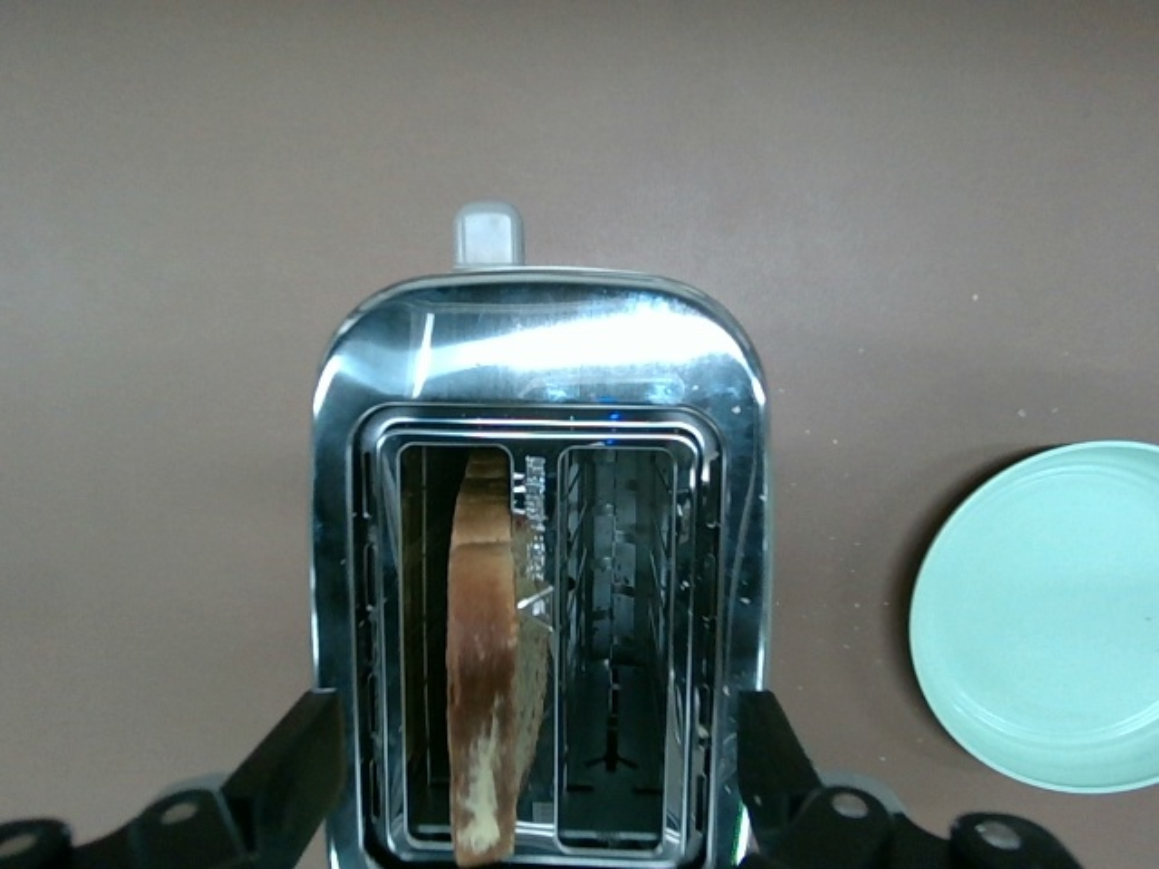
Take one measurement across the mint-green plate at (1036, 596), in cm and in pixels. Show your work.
Actual size: about 18.8 cm
Edges: (1034, 457), (1034, 783)
Apparent size = 783 - 457 = 326 px
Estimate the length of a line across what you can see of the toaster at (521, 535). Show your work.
Actual size: about 14.8 cm
Edges: (314, 535), (770, 535)
Apparent size = 770 - 314 = 456 px
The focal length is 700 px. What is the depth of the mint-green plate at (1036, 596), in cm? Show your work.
Distance from the camera = focal length * actual size / apparent size = 700 * 18.8 / 326 = 40.4 cm
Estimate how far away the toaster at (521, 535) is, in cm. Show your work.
Distance from the camera = focal length * actual size / apparent size = 700 * 14.8 / 456 = 22.7 cm
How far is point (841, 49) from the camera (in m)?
0.377
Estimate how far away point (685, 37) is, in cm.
38.0
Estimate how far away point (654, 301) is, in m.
0.217
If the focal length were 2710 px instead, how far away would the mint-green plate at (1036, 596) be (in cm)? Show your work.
Distance from the camera = focal length * actual size / apparent size = 2710 * 18.8 / 326 = 156.3 cm
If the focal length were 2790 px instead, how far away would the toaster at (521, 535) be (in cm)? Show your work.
Distance from the camera = focal length * actual size / apparent size = 2790 * 14.8 / 456 = 90.6 cm
